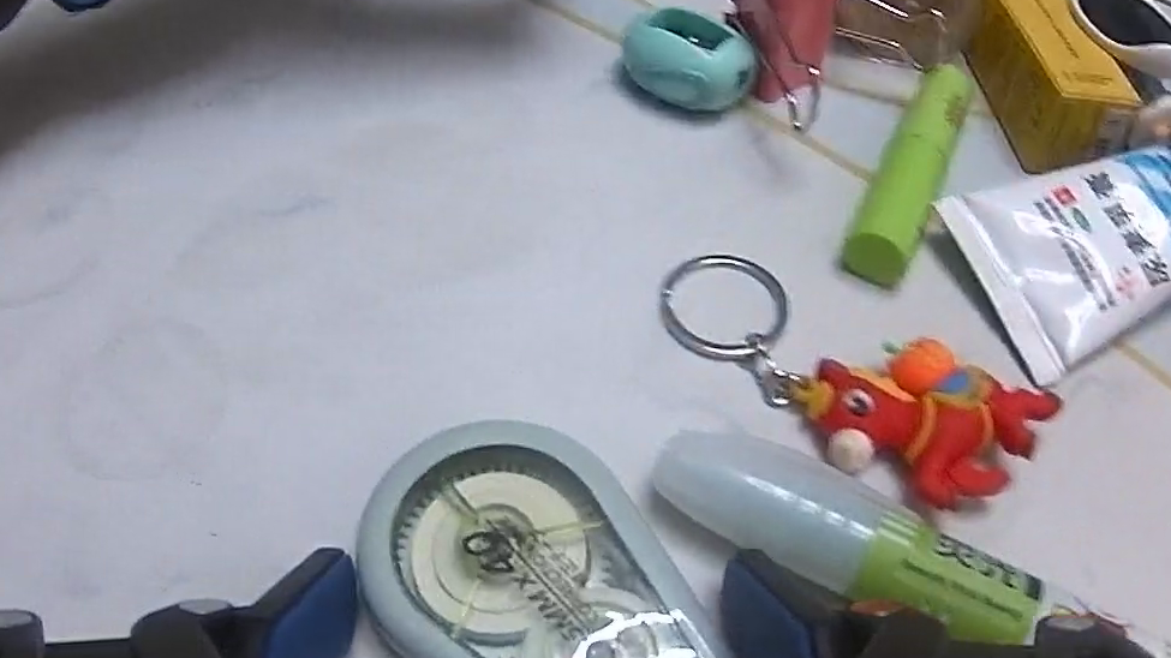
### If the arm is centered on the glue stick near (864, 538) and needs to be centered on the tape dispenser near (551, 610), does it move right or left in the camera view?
left

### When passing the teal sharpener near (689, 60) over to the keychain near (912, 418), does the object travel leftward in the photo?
no

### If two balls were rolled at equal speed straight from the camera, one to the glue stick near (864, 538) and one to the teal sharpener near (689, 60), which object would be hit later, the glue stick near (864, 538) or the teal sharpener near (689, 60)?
the teal sharpener

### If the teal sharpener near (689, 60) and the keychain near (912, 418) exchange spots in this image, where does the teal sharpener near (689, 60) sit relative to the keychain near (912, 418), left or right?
right

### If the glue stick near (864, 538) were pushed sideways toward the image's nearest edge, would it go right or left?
right

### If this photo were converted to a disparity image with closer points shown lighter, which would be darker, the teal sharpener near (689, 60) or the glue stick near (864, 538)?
the teal sharpener

